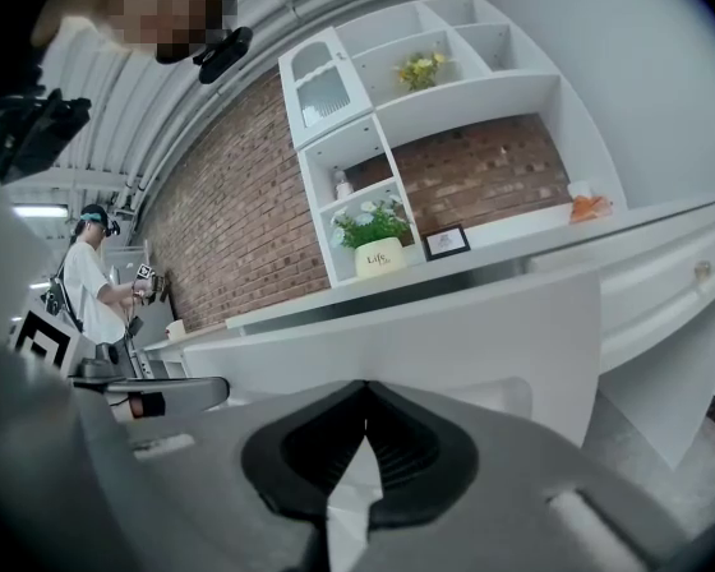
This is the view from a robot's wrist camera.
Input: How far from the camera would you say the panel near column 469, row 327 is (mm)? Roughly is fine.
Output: 91 mm
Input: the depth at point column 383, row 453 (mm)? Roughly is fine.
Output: 79 mm
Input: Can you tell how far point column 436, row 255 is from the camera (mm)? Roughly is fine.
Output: 652 mm
